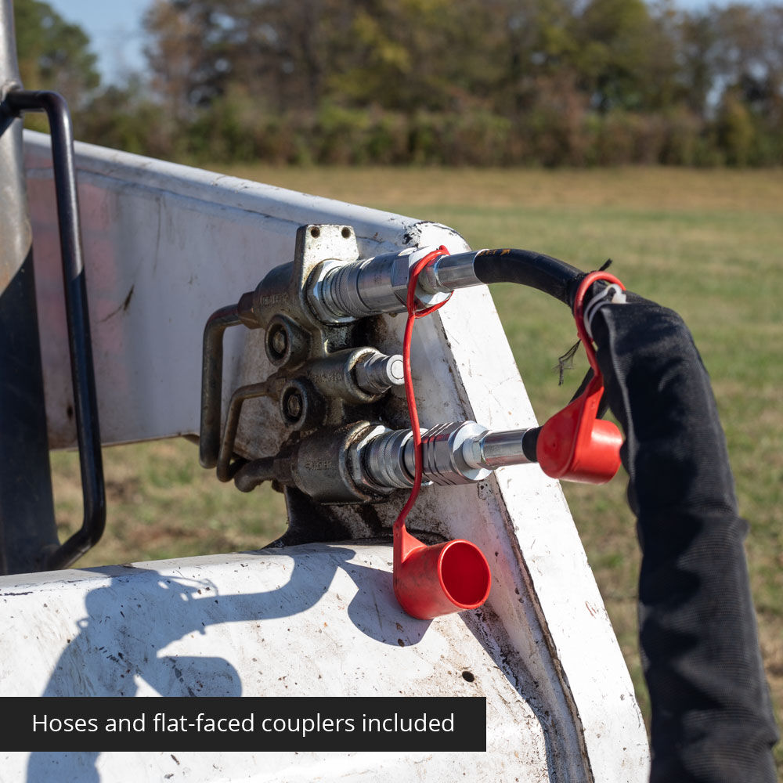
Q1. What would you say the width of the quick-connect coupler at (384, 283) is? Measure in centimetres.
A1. around 3.6 centimetres

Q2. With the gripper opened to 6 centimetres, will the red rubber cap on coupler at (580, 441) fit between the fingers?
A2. yes

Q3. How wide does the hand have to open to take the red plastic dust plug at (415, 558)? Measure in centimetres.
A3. around 4.8 centimetres

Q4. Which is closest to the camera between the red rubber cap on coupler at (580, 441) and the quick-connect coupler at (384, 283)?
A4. the red rubber cap on coupler

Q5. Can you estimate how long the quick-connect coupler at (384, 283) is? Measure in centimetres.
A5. around 10.2 centimetres

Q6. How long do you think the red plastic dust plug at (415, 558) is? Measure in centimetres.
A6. around 20.4 centimetres

